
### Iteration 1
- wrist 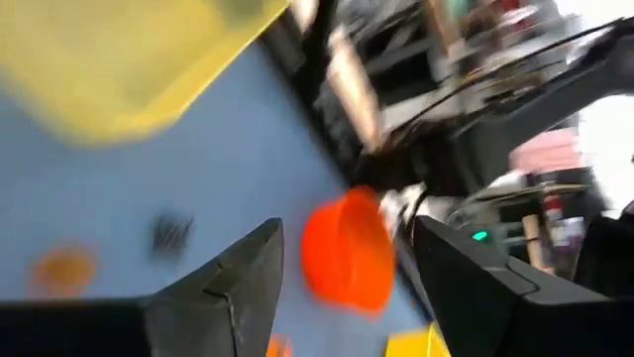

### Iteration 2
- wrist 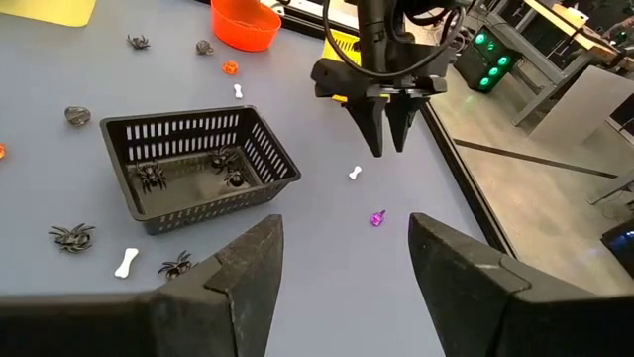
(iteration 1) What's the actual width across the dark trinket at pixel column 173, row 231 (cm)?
2.3 centimetres
